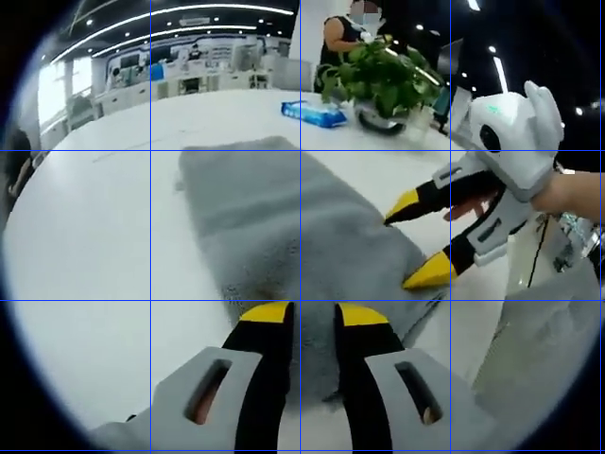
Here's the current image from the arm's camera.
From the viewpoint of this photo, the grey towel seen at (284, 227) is 16.1 cm away.
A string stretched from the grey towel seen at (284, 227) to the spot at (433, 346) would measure 17.1 cm.
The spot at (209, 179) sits 20.7 cm from the camera.
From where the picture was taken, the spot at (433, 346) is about 12.6 cm away.
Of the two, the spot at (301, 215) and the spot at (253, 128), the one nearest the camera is the spot at (301, 215).
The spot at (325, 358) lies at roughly 9.7 cm from the camera.
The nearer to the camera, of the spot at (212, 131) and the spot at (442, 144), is the spot at (212, 131).
